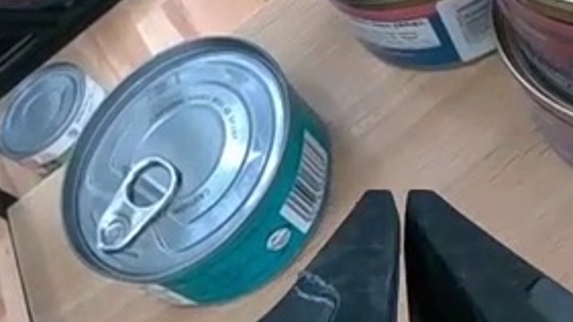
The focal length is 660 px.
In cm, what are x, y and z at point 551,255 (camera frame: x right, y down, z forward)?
(7.2, 2.6, 17.6)

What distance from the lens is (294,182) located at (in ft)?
0.652

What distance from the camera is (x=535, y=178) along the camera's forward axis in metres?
0.187

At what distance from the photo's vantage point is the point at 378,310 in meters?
0.067

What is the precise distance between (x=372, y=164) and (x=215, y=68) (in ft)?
0.202

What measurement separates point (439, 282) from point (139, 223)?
0.141 m

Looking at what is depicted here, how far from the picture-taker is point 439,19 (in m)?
0.196

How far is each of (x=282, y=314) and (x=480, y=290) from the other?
0.070 feet

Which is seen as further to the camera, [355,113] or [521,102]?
[355,113]

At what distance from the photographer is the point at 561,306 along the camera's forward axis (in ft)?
0.219

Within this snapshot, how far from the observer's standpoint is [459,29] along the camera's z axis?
201mm

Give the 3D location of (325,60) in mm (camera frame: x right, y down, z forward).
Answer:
(15, -38, 245)

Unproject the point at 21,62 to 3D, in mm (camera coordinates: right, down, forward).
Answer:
(-233, -89, 605)

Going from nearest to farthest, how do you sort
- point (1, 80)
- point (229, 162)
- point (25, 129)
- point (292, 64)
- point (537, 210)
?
point (537, 210) → point (229, 162) → point (292, 64) → point (25, 129) → point (1, 80)

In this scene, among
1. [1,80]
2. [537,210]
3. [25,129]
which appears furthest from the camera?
[1,80]

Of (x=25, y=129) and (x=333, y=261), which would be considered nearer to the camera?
(x=333, y=261)

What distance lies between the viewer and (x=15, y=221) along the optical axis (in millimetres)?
282

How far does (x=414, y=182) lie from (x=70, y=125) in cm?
35.6

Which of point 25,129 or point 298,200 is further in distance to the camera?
point 25,129

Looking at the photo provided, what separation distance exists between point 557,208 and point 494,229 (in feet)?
0.061

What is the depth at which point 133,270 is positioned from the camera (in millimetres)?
204

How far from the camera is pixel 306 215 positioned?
0.204 m

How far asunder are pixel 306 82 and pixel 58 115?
320 millimetres
